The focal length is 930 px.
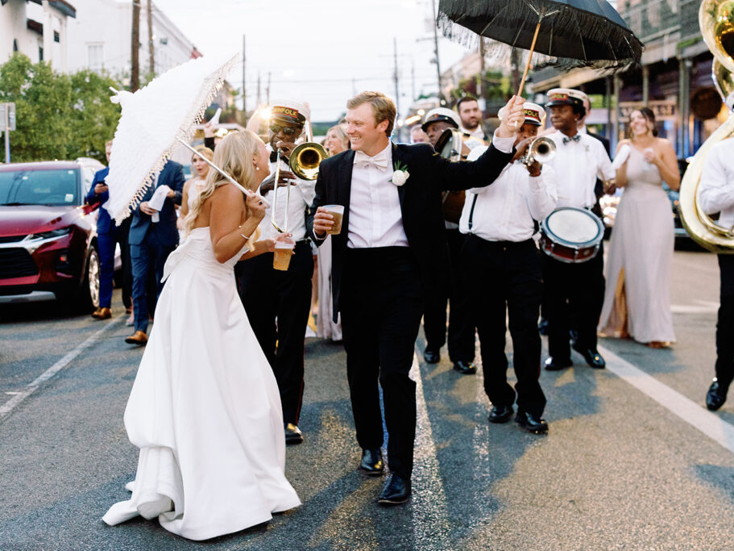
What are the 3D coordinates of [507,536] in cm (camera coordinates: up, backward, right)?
(-123, -442, 66)

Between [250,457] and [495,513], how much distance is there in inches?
50.1

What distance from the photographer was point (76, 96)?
2705cm

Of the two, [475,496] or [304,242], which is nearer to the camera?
[475,496]

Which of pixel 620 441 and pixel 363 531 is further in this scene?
pixel 620 441

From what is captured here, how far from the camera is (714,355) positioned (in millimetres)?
9234

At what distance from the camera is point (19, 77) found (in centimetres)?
2318

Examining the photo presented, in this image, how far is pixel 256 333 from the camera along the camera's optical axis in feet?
20.5

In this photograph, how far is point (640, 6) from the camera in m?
31.9

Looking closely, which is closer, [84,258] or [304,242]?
[304,242]

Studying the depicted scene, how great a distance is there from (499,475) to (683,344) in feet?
17.0

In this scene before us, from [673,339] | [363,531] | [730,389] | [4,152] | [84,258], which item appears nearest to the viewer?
[363,531]

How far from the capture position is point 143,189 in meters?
4.48

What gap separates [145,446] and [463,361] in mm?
4426

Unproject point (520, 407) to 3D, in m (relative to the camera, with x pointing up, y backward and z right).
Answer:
(-0.91, -6.44, 1.06)

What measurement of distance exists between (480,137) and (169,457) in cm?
633

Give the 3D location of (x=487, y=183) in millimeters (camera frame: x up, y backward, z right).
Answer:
(493, -5025, 644)

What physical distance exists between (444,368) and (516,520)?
3962mm

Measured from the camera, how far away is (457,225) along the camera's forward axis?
875 cm

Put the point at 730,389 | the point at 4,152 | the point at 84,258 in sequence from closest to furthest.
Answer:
the point at 730,389 < the point at 84,258 < the point at 4,152

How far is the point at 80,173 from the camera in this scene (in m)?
12.8

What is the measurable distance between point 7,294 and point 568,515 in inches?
330

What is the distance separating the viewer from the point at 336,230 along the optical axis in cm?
470
